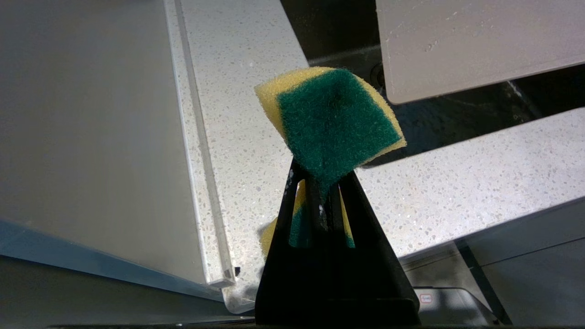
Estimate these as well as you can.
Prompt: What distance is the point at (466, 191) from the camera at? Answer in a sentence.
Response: That's 0.279m.

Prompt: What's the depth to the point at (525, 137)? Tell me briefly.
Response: 0.302m or so.

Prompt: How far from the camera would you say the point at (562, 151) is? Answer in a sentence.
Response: Its depth is about 0.294m.

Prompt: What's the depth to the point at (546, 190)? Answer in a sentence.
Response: That's 0.277m.

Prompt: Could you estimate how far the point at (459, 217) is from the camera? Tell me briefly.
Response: Roughly 0.268m.

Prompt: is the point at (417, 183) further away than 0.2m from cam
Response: Yes

